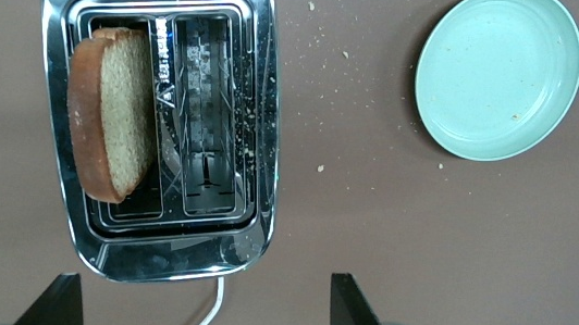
> aligned with the toast slice at (111, 83) within 2 inches?
no
> Teleop check — nudging the hand 2 inches forward, would it still be short of the toast slice at (111, 83)?
yes
